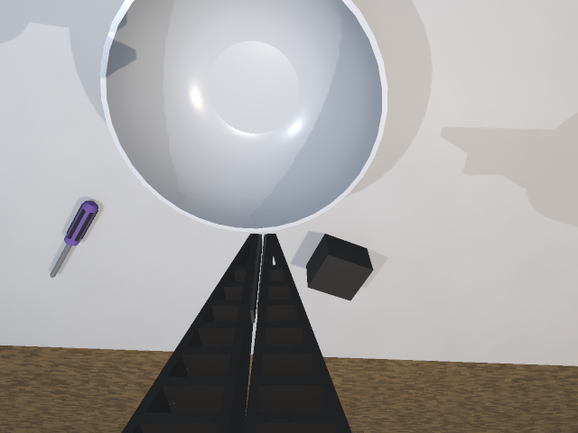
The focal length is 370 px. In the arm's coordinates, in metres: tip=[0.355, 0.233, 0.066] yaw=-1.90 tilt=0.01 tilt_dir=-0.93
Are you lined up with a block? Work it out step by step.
Block: at (338, 267)
Going straight down, the gripper lands at: (275, 98)
Offset right in the picture ≈ 0.049 m
Offset up in the picture ≈ -0.134 m
Picture right, in the arm's axes = (cos(yaw), sin(yaw)) = (cos(-1.90), sin(-1.90)) = (-0.323, -0.946)
Picture up, in the arm's axes = (-sin(yaw), cos(yaw)) = (0.946, -0.323)
Move = offset right × picture right + offset up × picture up = 0.049 × (-0.323, -0.946) + (-0.134) × (0.946, -0.323) = (-0.143, -0.003) m
Target = tip + move = (0.355, 0.233) + (-0.143, -0.003) = (0.212, 0.230) m
Distance to move = √((-0.143)² + (-0.003)²) = 0.143 m
Lined up (within 0.02 m)? 0.143 ≥ 0.02, so no
